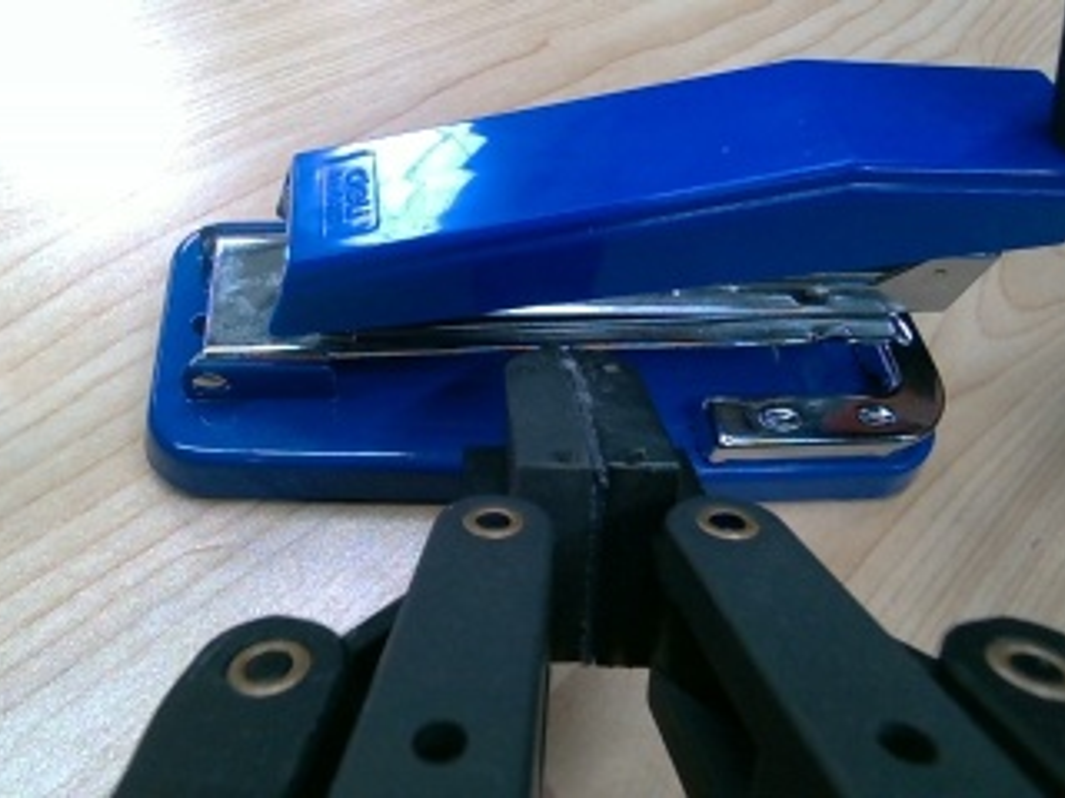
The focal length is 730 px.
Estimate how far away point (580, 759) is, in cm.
9.8
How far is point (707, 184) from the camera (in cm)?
8.7
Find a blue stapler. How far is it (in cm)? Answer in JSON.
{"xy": [620, 284], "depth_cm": 9.5}
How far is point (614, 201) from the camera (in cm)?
8.8
